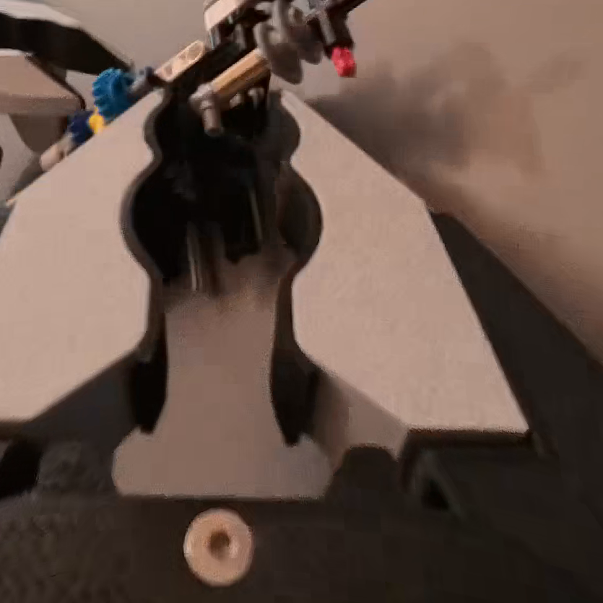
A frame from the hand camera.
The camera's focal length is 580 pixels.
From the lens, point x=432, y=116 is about 15.2 centimeters away.
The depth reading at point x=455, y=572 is 5.8 centimeters.
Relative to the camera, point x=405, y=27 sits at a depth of 16.0 centimeters.
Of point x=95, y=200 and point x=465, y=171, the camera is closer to point x=95, y=200.
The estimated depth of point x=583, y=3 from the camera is 13.3 centimeters.
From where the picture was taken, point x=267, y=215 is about 17.9 centimeters away.
